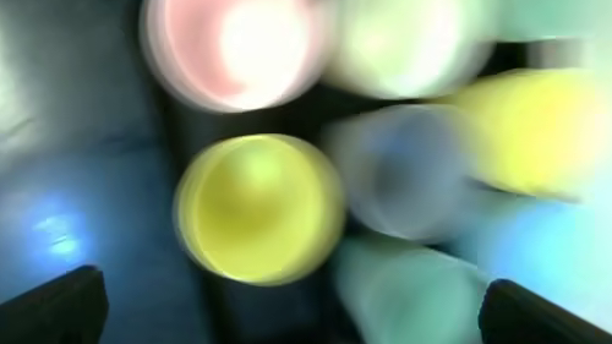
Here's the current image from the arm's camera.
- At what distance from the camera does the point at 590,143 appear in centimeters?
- 27.7 cm
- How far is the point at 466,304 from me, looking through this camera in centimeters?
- 26.9 cm
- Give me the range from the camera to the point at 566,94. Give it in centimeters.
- 27.2 cm
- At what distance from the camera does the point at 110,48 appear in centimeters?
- 24.0 cm
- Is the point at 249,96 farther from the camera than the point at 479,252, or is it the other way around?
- the point at 479,252
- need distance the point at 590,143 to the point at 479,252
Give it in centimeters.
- 10.1 cm
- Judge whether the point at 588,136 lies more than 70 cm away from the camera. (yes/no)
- no
